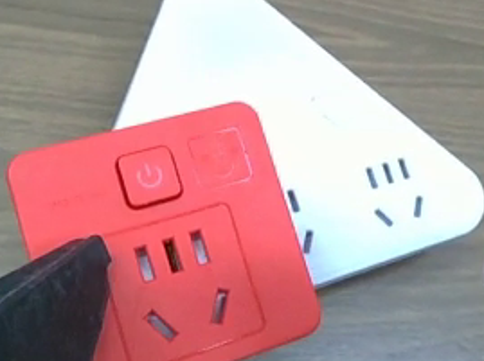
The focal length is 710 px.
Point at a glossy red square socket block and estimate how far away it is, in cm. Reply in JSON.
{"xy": [182, 196], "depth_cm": 16.1}
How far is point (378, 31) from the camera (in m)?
0.312
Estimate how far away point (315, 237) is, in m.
0.228
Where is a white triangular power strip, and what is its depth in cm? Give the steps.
Position in the image: (378, 194)
Edge pixels: (152, 33), (424, 248)
Apparent size = √((424 - 152)² + (248 - 33)²) = 347 px
Real size ≈ 11.6 cm
Distance from the camera = focal length · real size / apparent size = 710 · 11.6 / 347 = 23.7 cm
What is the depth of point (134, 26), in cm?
28.1
